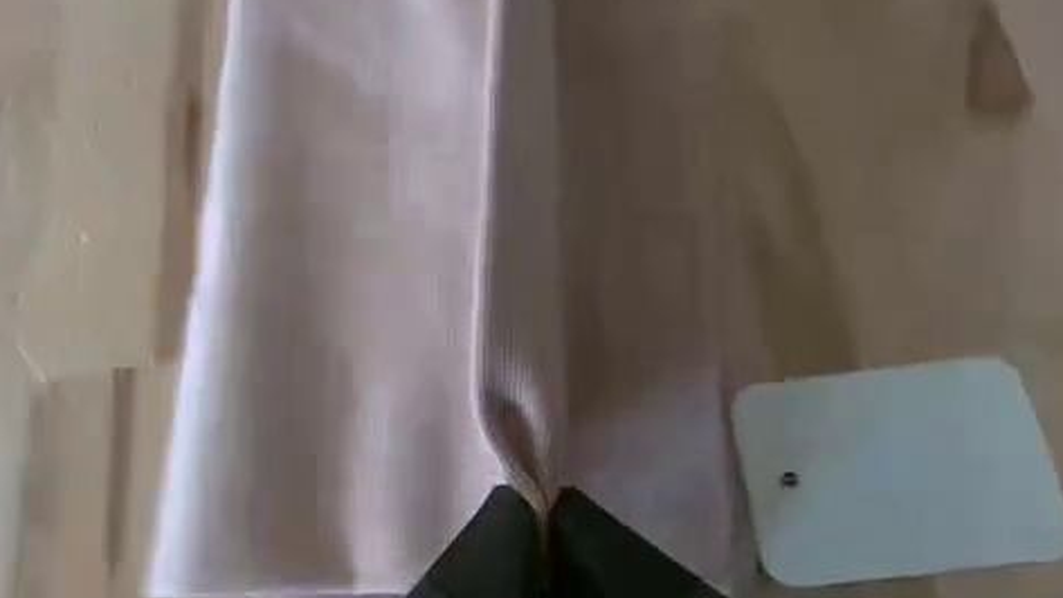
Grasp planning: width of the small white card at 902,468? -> roughly 5.3 centimeters
